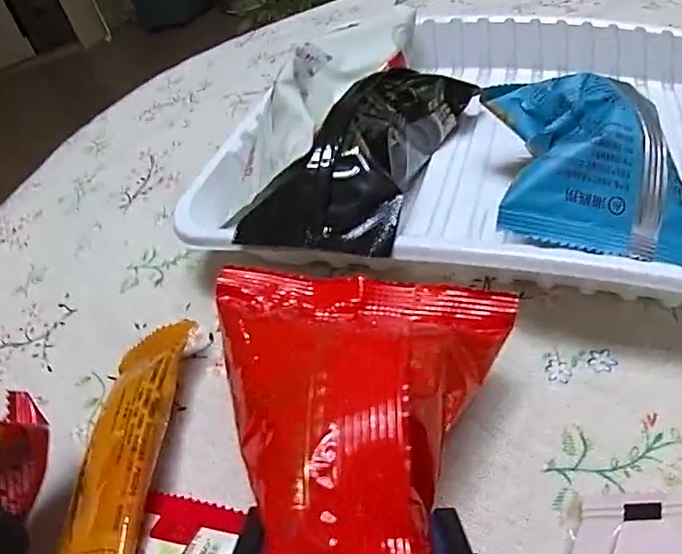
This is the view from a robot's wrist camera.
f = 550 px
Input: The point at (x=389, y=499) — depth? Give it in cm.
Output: 10.0
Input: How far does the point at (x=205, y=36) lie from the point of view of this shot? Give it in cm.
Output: 213.5
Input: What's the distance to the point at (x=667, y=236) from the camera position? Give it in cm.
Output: 15.3
